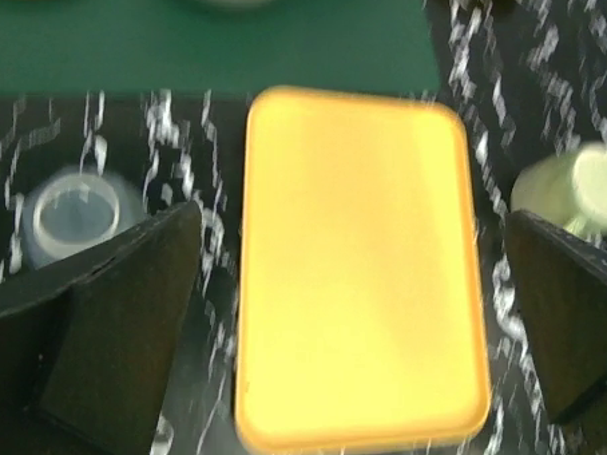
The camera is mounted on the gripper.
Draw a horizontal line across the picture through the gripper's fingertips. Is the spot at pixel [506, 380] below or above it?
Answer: below
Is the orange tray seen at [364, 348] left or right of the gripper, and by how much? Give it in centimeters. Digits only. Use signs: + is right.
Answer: +0.4
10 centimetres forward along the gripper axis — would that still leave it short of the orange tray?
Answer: no
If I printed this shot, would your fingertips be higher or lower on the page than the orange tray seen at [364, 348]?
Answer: higher
